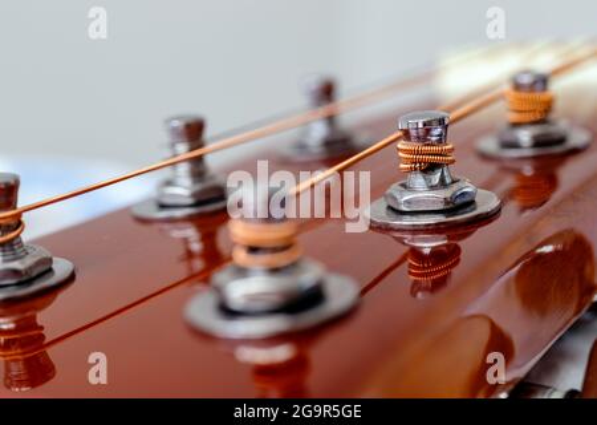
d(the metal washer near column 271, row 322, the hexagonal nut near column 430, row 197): 3.1 cm
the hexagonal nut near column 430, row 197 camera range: 14.0 cm
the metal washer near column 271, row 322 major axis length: 1.5 cm
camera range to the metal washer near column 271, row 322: 11.7 cm
